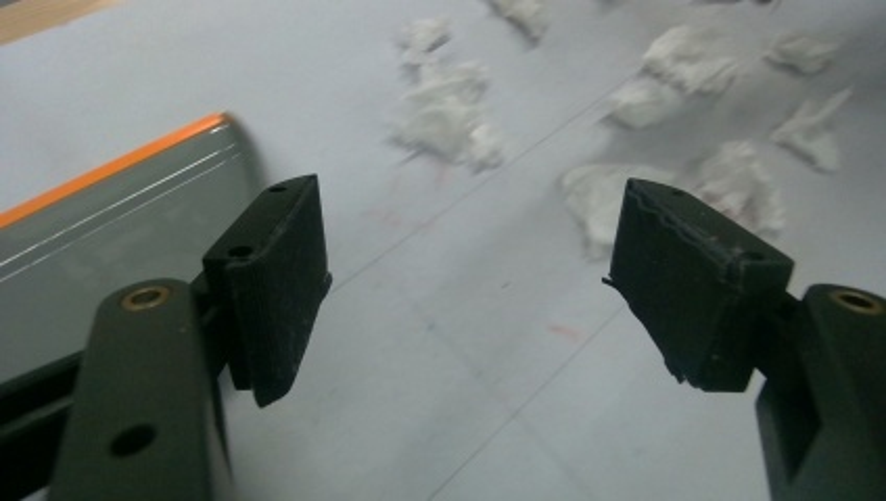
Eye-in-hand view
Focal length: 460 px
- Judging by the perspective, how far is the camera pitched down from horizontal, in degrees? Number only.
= 60
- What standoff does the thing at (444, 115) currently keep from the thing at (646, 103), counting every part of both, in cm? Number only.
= 6.4
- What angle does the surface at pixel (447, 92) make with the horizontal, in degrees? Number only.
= 11
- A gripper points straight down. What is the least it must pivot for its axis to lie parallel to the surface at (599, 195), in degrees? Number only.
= 77
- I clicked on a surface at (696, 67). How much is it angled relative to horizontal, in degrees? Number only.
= 3
